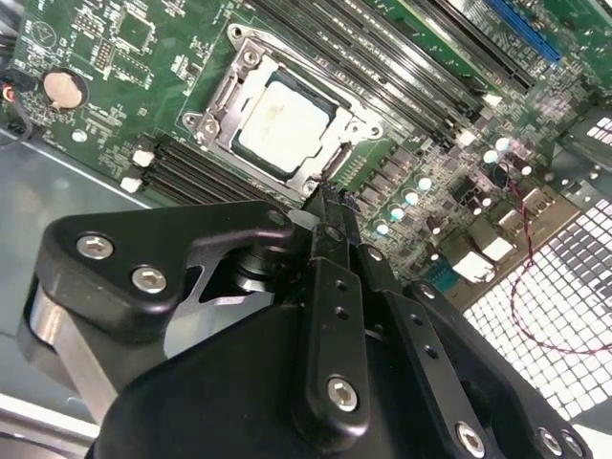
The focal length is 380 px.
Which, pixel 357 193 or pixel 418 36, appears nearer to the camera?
pixel 418 36

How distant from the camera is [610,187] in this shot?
206 millimetres

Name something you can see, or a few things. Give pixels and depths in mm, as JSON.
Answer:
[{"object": "cpu", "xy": [285, 126], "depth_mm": 216}, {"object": "cover", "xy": [222, 115], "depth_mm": 216}]

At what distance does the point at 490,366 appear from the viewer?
0.094 meters

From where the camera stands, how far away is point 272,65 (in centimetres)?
20.0

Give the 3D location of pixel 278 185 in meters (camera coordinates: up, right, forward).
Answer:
(0.027, -0.016, 0.243)

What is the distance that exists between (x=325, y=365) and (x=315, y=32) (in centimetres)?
18.1

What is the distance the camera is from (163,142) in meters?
0.224

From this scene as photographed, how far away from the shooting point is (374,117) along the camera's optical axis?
0.724 ft

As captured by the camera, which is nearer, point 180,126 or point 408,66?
point 408,66

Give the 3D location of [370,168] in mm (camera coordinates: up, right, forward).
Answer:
(37, 42, 238)

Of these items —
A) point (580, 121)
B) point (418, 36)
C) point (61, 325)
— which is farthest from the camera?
point (580, 121)

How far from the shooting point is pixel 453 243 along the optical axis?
257 millimetres

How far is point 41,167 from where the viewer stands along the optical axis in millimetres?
218

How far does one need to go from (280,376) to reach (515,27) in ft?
0.693

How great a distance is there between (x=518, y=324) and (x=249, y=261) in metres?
0.180

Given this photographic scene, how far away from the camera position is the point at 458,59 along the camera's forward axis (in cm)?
18.8

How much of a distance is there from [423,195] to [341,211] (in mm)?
123
